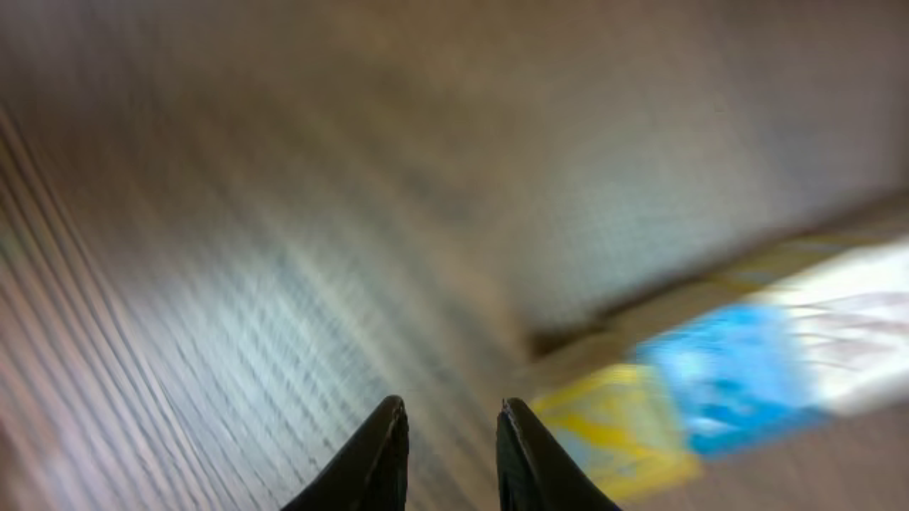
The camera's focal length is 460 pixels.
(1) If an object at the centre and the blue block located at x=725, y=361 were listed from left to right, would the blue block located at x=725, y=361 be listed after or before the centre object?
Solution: after
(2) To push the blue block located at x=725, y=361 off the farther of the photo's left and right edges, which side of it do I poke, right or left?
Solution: right
